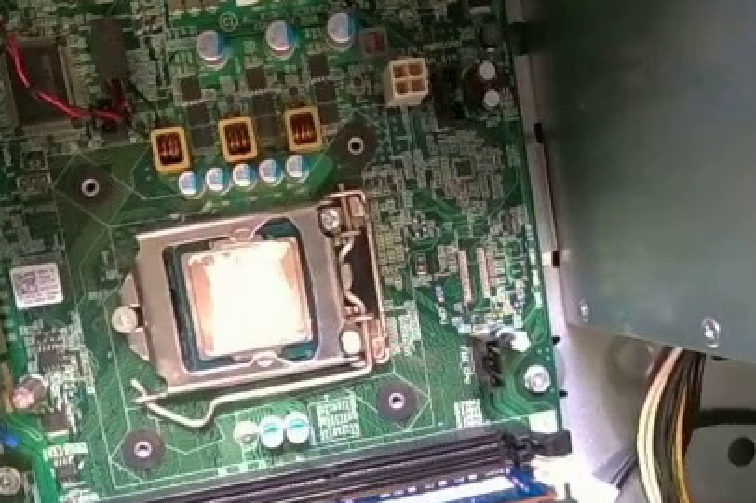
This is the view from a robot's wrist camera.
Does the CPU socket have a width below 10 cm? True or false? True
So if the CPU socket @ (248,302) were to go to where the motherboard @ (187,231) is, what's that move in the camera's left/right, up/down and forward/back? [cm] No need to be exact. Left 2 cm / up 2 cm / back 0 cm
